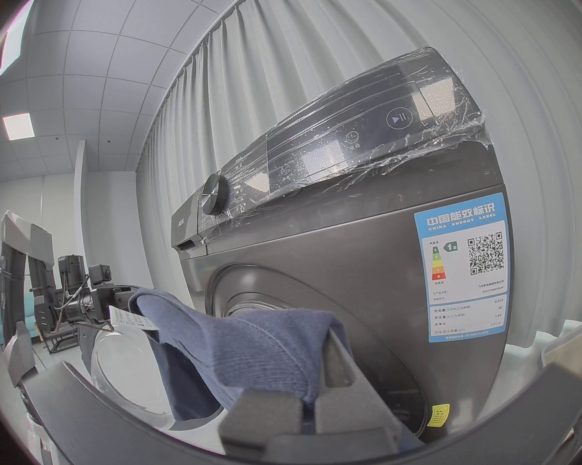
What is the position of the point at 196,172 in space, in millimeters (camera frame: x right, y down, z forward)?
(-752, -464, 1271)

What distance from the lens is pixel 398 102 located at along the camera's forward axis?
0.309ft

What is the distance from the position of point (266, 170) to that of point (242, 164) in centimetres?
5.2

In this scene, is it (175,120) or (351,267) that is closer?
(351,267)

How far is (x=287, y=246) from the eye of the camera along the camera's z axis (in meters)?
0.182

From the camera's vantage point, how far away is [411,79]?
85mm

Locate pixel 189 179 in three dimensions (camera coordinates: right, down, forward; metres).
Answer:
(-0.860, -0.438, 1.352)

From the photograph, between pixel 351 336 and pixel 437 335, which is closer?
pixel 437 335

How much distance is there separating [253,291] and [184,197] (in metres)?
1.536

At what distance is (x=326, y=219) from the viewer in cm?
14.9

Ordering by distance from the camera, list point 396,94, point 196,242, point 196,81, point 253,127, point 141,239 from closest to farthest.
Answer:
1. point 396,94
2. point 196,242
3. point 253,127
4. point 196,81
5. point 141,239

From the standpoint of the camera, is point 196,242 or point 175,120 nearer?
point 196,242

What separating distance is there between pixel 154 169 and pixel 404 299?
2997 mm

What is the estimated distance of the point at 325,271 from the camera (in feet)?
0.528

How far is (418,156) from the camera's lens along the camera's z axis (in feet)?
0.302

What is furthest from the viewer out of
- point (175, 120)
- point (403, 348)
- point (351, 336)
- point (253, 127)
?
point (175, 120)

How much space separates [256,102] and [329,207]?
3.340 ft

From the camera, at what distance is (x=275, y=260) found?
19.7 centimetres

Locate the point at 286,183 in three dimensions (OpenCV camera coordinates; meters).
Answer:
(-0.004, -0.045, 0.161)

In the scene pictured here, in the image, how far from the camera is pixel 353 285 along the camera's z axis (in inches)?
5.74

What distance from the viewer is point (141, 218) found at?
2.893 meters

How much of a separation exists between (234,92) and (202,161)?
53.2 centimetres

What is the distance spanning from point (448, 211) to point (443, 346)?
0.113 metres
